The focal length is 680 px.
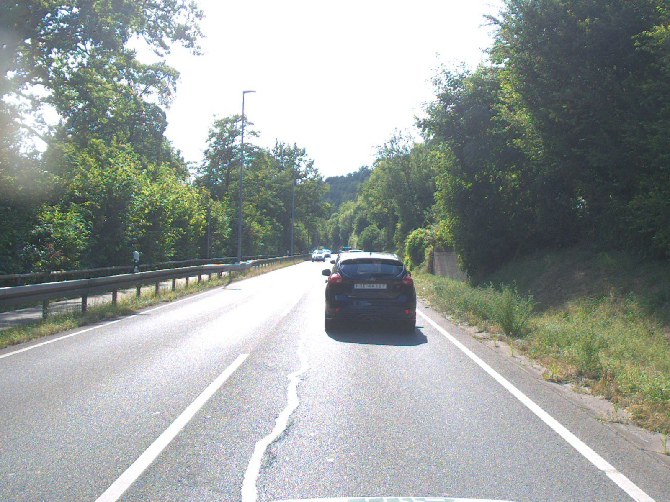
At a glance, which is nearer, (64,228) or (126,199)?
(64,228)

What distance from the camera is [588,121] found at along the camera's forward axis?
536 inches

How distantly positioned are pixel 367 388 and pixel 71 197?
17508mm

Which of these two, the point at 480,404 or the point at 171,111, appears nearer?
the point at 480,404

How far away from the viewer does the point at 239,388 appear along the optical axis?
293 inches

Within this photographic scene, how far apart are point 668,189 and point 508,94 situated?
5.63 meters

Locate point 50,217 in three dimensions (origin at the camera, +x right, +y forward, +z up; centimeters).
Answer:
(-921, 2234, 104)

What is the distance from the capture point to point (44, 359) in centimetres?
961

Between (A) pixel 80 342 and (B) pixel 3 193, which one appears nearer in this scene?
(A) pixel 80 342

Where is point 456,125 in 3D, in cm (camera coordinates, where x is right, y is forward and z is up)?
(439, 2418, 432)

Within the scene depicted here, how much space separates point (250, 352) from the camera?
10037mm

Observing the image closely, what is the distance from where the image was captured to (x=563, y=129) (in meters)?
15.3

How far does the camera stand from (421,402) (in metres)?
6.92

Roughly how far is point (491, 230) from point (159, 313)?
12436 mm

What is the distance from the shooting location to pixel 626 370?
7.84m

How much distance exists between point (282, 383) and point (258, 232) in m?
61.7

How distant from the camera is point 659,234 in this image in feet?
42.5

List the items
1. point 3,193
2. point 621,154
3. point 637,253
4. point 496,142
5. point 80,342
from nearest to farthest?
point 80,342 → point 621,154 → point 637,253 → point 3,193 → point 496,142

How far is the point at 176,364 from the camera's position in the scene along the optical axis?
29.8 ft

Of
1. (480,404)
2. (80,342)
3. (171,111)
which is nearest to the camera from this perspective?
(480,404)

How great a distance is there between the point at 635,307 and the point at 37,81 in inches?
547

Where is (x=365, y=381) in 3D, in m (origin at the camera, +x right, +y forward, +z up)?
(0.35, 7.83, -1.45)

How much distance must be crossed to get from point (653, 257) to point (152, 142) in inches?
1789
